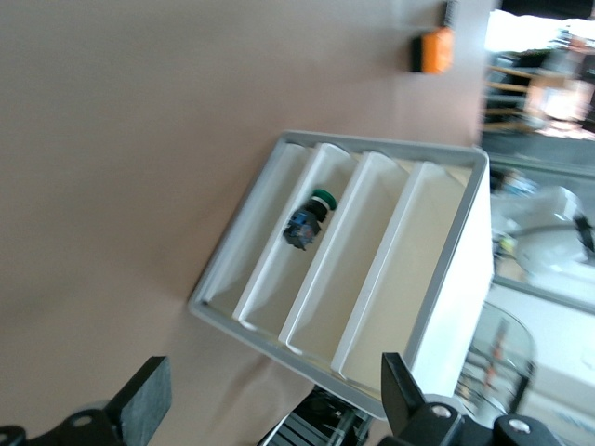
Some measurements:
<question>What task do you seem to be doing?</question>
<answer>Picking or sorting a part in a divided tray</answer>
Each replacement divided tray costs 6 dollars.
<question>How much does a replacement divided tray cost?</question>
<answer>A replacement divided tray costs 6 dollars.</answer>
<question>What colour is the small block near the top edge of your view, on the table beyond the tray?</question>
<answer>Orange and black</answer>
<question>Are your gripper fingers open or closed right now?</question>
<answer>Open</answer>
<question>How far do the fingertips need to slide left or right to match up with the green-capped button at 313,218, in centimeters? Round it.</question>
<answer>Relative to the jaws, the side-to-side position of the green-capped button at 313,218 is 3 centimeters right.</answer>
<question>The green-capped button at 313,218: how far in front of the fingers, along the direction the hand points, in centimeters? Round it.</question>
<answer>The remaining forward travel before the fingers are even with the green-capped button at 313,218 is 30 centimeters.</answer>
